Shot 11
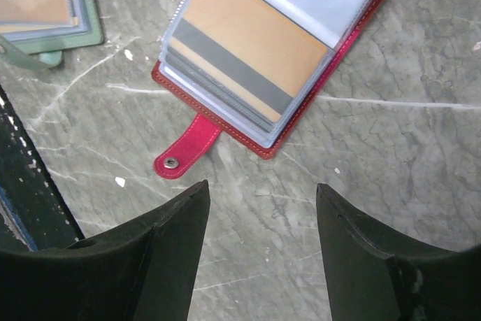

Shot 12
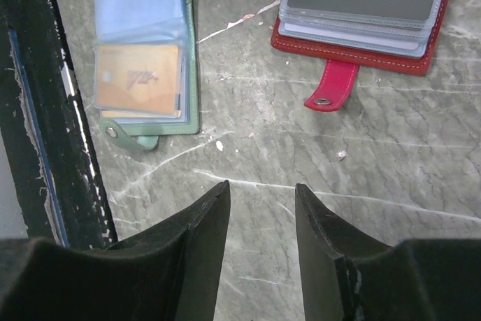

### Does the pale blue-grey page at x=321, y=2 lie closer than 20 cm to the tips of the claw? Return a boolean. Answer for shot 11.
true

